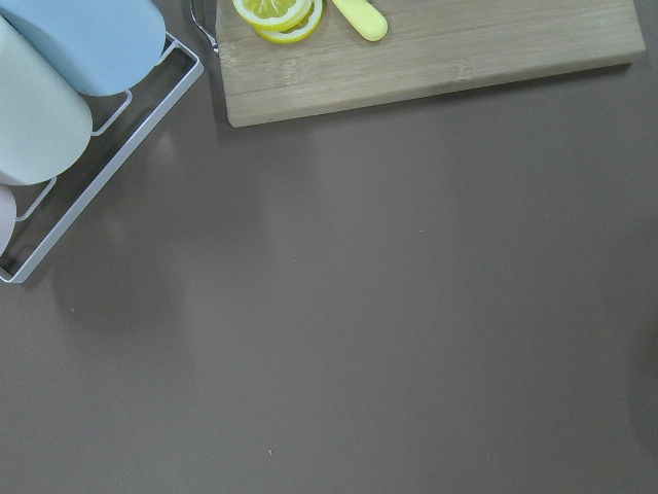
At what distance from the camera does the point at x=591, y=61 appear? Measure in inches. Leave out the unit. 14.6
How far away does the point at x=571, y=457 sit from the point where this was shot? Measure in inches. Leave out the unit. 13.9
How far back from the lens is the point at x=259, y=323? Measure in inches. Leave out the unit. 14.4
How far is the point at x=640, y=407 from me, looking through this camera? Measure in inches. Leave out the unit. 14.0
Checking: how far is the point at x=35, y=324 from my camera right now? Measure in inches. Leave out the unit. 14.5
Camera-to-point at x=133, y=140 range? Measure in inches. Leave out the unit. 14.8
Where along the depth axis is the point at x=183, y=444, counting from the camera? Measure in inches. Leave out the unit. 14.1
